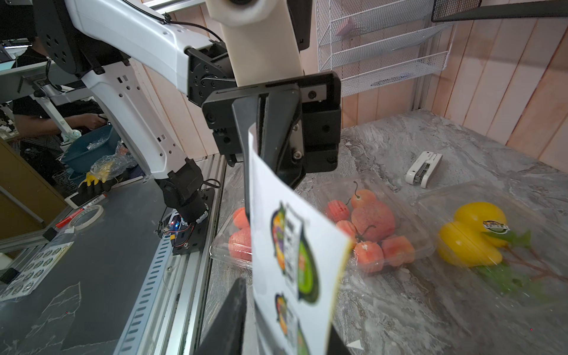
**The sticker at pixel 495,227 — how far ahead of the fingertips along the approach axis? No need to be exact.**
15cm.

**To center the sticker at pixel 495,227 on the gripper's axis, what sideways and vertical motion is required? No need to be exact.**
Right 30cm; down 9cm.

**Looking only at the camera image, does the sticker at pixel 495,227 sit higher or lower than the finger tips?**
Higher.

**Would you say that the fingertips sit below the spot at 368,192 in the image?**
Yes.

